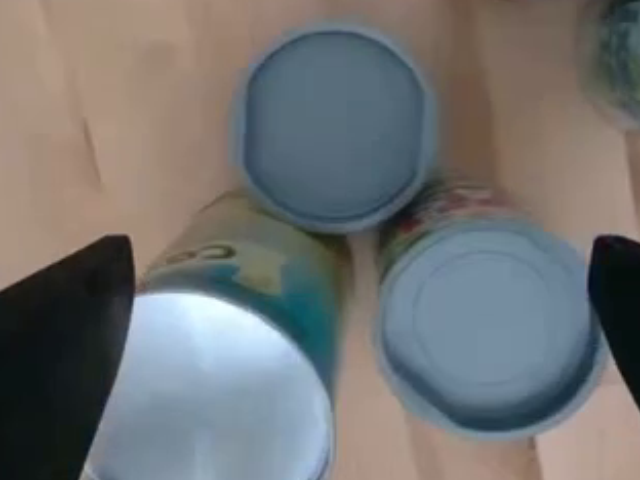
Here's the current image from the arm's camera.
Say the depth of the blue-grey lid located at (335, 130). Around 207 mm.
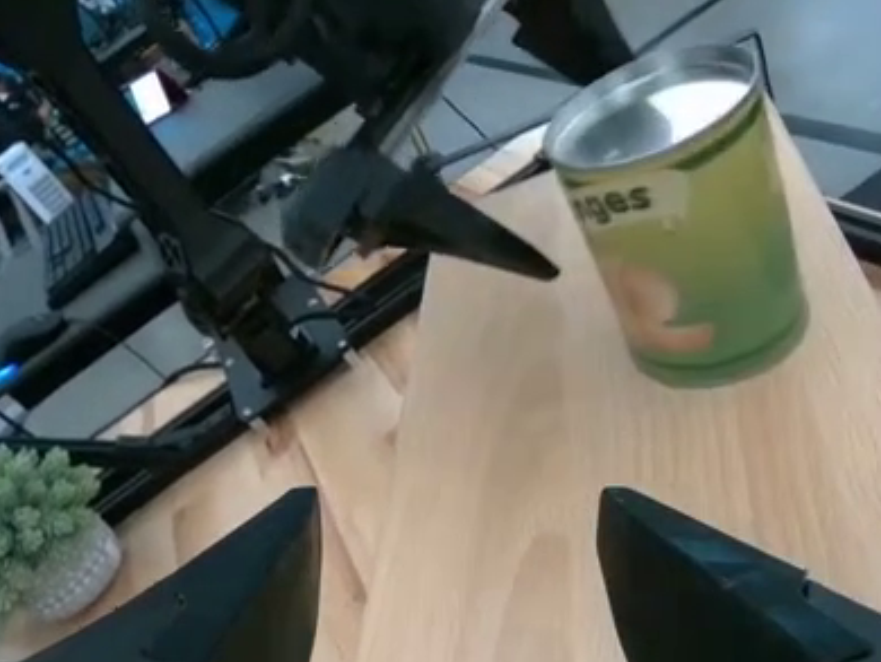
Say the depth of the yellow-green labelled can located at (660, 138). Around 216 mm.
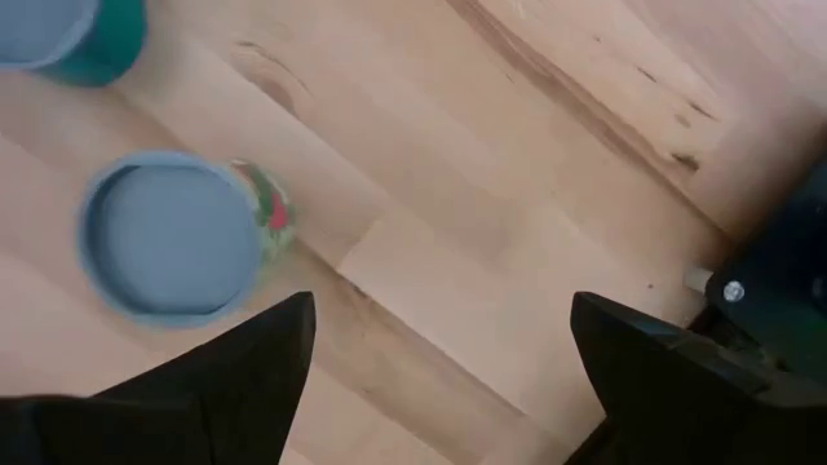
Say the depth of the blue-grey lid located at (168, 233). Around 153 mm.
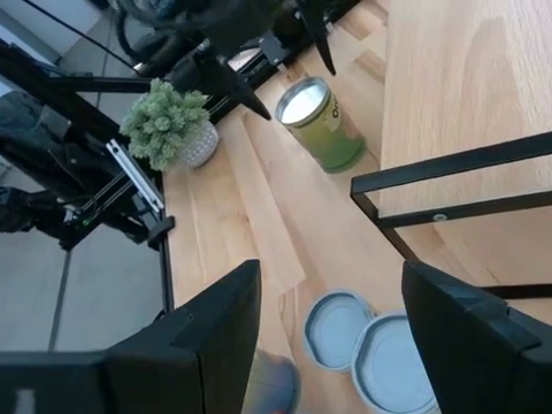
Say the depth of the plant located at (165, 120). Around 564 mm.
